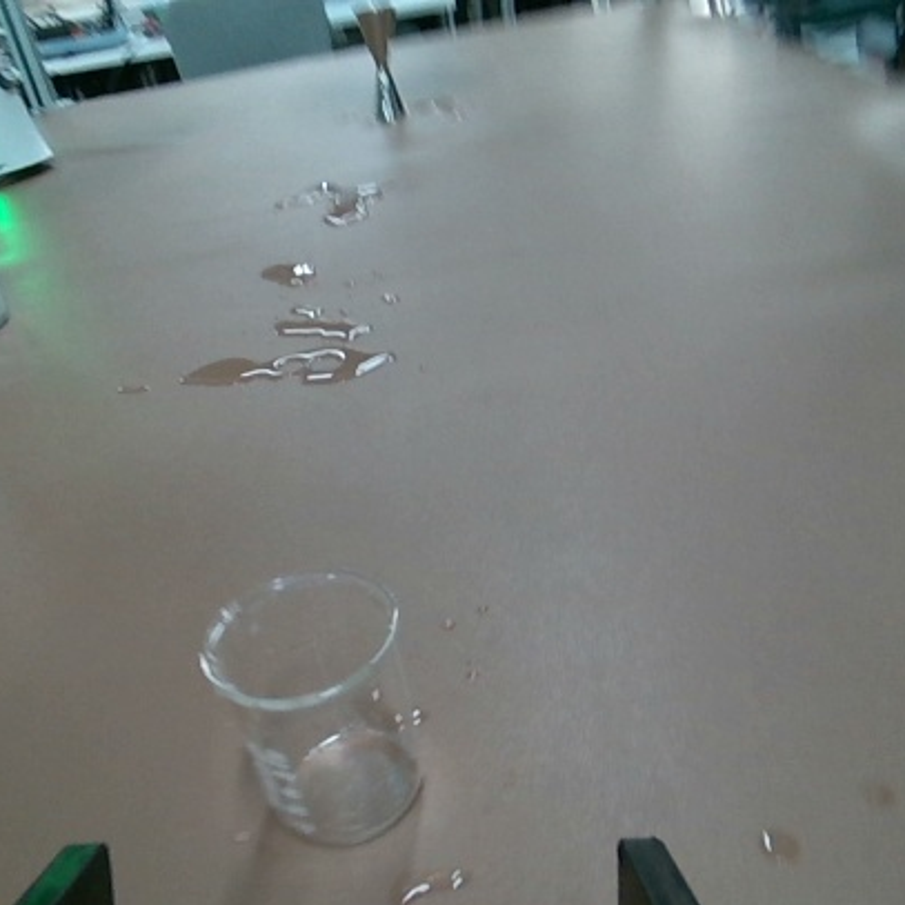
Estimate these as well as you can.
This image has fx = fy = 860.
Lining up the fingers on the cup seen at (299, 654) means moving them 32 mm to the left and 3 mm up.
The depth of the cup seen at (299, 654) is 300 mm.
